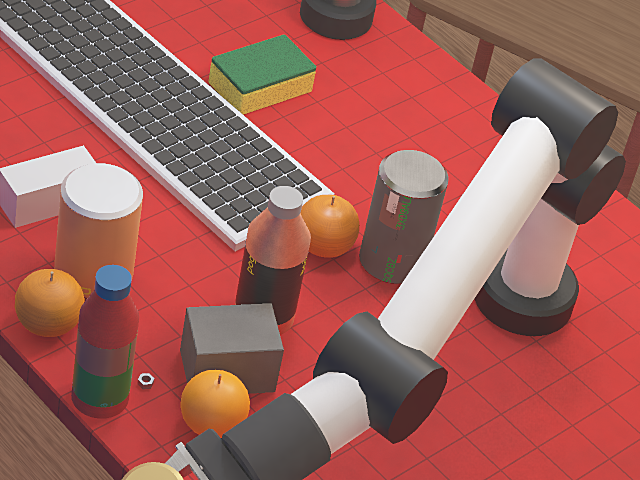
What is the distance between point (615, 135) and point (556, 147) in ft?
6.118

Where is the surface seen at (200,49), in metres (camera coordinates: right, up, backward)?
(-0.128, 0.204, -2.131)

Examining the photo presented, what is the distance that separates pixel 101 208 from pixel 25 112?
284mm

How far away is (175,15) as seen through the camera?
7.111 feet

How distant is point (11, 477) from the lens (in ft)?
9.067

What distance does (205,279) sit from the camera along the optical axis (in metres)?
1.883

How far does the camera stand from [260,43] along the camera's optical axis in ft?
6.882

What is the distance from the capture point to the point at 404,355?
5.162 ft

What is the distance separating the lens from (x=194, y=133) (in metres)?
2.009

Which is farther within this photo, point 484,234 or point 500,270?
point 500,270

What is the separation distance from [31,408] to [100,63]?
3.025 ft

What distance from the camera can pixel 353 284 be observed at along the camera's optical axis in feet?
6.262

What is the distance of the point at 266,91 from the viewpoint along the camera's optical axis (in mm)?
2059

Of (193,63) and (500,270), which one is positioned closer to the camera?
(500,270)

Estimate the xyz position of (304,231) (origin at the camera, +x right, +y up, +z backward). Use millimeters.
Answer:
(-14, 8, -1779)

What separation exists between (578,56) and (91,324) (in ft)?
4.567

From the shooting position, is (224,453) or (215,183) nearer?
(224,453)
